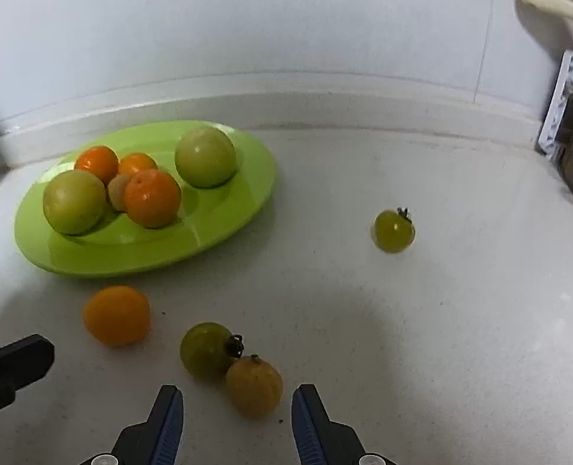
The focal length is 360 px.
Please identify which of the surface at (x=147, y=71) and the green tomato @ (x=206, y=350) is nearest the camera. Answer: The green tomato @ (x=206, y=350)
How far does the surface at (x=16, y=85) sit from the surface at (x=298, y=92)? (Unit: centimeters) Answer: 31.3 cm
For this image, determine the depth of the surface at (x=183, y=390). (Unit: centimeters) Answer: 16.2 cm
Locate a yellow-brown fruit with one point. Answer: (x=254, y=385)
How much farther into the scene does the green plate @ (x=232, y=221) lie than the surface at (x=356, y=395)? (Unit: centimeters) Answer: 6.9 cm
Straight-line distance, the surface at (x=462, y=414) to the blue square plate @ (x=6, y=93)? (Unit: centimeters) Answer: This image doesn't seem to have a blue square plate in it.
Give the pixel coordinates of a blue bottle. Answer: I don't see a blue bottle.
